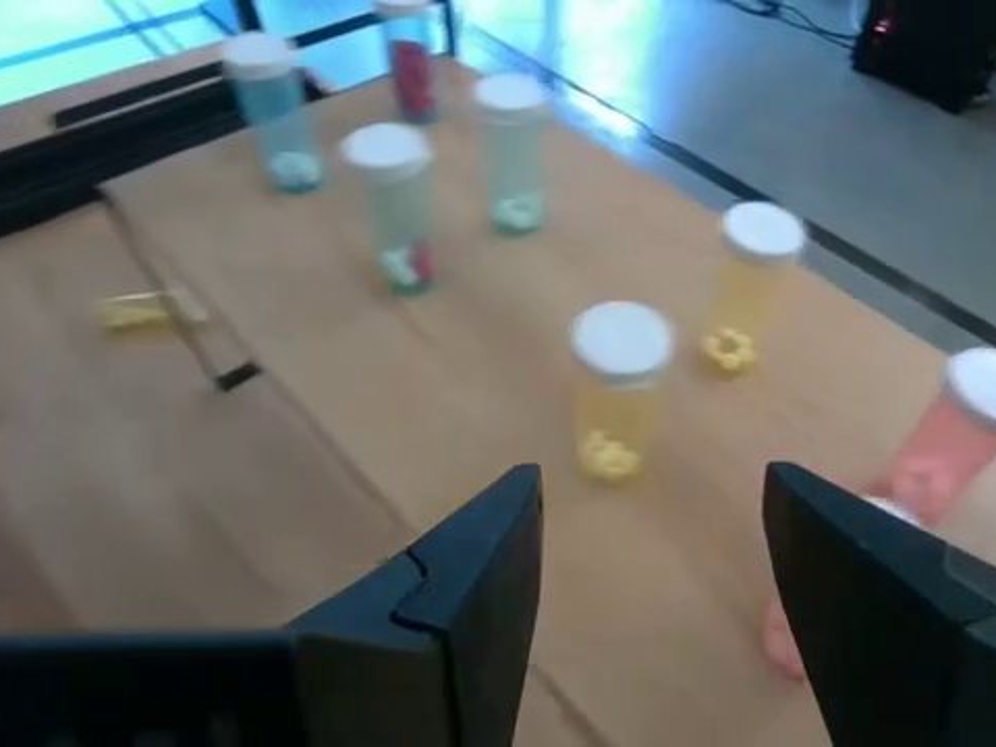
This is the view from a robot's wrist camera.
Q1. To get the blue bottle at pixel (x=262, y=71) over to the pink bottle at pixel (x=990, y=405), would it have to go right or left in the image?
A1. right

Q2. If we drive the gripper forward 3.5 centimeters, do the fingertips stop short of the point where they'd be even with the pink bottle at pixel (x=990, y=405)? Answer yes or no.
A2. yes

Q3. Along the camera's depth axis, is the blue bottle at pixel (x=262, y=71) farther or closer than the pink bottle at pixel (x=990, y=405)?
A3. farther

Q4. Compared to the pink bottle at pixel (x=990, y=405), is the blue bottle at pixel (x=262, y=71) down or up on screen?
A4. up

